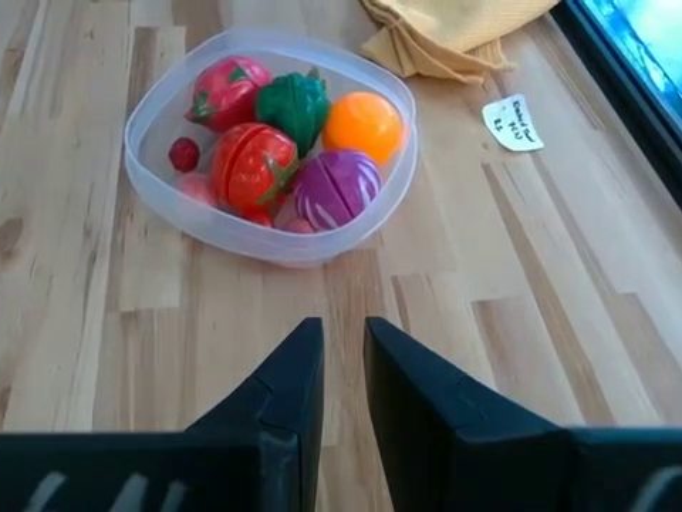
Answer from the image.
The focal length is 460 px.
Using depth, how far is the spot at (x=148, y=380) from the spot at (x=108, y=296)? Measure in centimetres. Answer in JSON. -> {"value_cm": 6.0}
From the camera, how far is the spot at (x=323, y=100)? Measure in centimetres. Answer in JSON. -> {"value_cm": 30.9}
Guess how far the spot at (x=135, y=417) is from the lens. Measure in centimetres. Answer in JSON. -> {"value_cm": 23.3}
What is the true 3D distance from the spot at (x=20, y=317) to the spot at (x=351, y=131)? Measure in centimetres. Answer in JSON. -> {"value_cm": 23.3}
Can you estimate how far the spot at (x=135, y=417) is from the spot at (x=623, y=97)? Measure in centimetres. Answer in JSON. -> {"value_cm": 45.7}
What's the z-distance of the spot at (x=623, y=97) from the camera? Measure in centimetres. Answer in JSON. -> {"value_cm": 42.0}
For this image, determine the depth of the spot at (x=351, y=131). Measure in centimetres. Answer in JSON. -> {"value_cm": 30.9}
